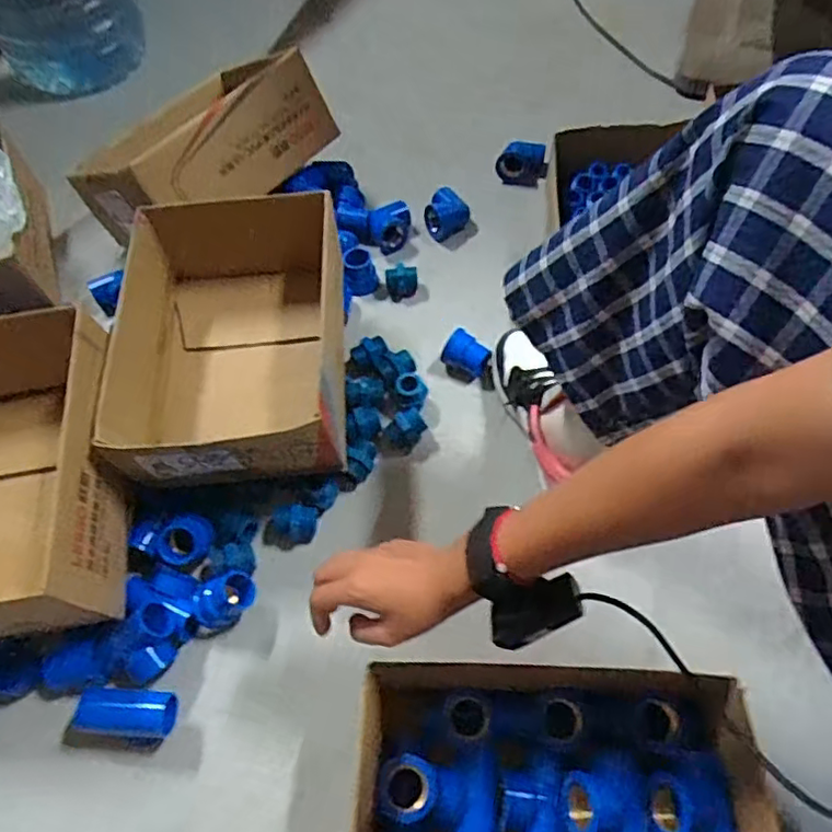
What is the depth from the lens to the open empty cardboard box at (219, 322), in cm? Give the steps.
Edges: (214, 200), (214, 483)
Real size across the line of sight ≈ 30.8 cm
Apparent size = 483 - 200 = 283 px
Focal length ≈ 670 px
Depth = focal length × real size / apparent size = 670 × 30.8 / 283 = 72.9 cm
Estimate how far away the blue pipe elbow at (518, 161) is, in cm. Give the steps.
Edges: (495, 164), (547, 164)
Real size across the line of sight ≈ 7.9 cm
Apparent size = 547 - 495 = 52 px
Depth = focal length × real size / apparent size = 670 × 7.9 / 52 = 101.8 cm
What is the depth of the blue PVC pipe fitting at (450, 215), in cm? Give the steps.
Edges: (429, 234), (463, 200)
Real size across the line of sight ≈ 7.0 cm
Apparent size = √((463 - 429)² + (234 - 200)²) = 48 px
Depth = focal length × real size / apparent size = 670 × 7.0 / 48 = 97.7 cm
